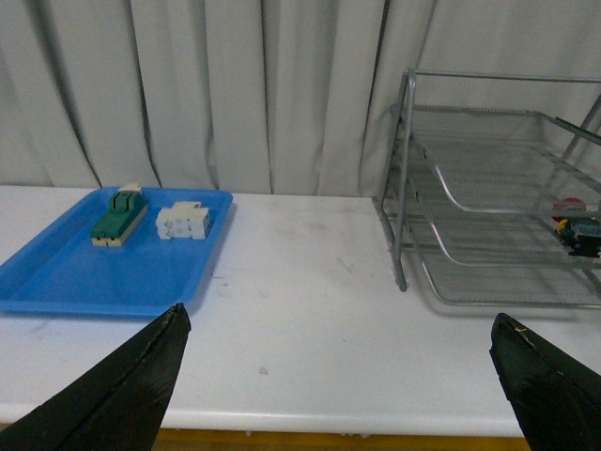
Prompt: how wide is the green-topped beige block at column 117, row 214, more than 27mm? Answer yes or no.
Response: yes

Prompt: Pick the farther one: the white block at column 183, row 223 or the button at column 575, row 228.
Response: the white block

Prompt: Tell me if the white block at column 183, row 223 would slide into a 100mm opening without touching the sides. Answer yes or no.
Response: yes

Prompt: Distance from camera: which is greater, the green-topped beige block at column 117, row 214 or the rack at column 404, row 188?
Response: the green-topped beige block

